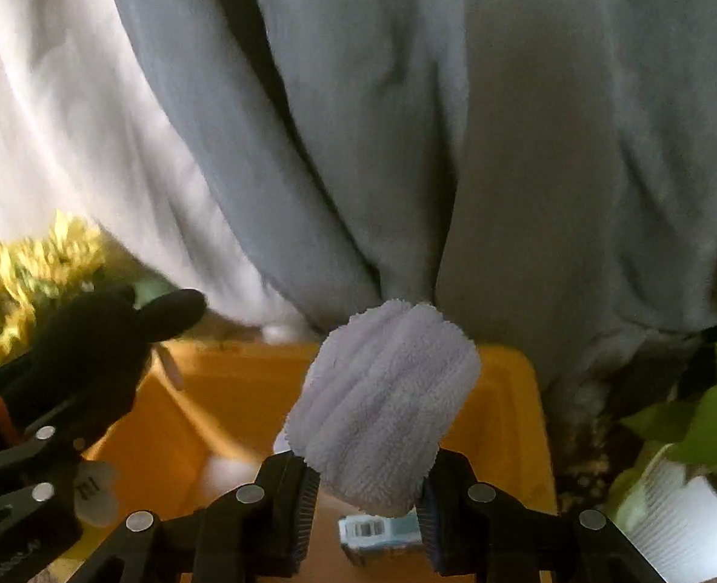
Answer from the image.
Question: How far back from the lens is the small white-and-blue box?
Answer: About 0.199 m from the camera.

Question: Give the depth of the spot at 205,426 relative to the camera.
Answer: Roughly 0.295 m.

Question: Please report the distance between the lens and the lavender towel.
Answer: Roughly 0.090 m from the viewpoint.

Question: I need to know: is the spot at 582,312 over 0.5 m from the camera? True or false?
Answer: False.

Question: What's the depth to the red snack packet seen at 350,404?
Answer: This photo doesn't show any red snack packet.

